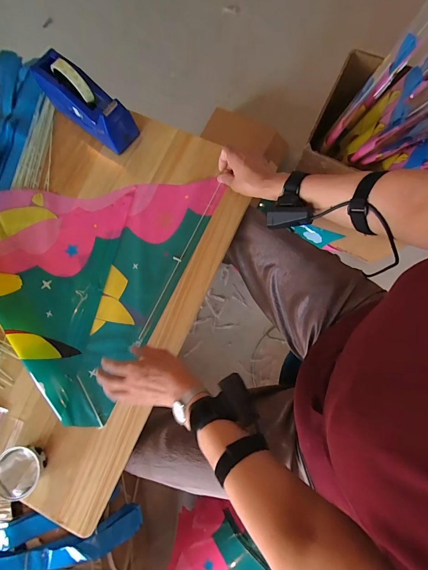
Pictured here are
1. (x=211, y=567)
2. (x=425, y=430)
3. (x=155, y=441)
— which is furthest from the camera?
(x=211, y=567)

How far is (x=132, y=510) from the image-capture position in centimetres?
74.0

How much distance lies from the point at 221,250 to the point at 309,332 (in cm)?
23.8

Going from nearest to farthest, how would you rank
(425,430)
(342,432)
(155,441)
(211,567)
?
(425,430)
(342,432)
(155,441)
(211,567)

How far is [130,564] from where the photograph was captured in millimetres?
783

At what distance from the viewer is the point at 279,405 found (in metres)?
0.56

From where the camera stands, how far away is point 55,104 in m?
0.62

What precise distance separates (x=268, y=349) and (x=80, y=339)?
0.70m

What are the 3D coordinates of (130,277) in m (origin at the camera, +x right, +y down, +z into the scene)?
(-0.168, -0.015, 0.576)

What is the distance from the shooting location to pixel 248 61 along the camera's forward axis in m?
1.32

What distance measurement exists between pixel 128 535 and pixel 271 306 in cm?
67.4

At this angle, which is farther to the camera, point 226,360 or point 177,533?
point 226,360

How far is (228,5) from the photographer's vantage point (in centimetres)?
148.1

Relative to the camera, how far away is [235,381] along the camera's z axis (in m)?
0.42

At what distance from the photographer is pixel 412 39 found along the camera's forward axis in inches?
25.66

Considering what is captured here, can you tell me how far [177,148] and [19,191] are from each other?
351mm

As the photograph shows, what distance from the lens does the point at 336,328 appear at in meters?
0.43

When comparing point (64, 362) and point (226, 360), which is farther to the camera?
point (226, 360)

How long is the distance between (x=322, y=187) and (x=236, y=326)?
2.358ft

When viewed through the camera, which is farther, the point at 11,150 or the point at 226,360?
the point at 226,360

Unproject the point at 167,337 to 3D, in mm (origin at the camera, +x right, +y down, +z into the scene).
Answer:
(-86, 97, 531)

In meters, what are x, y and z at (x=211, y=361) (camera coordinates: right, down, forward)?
(-0.009, 0.279, 1.047)

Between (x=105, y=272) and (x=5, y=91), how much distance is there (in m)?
0.51
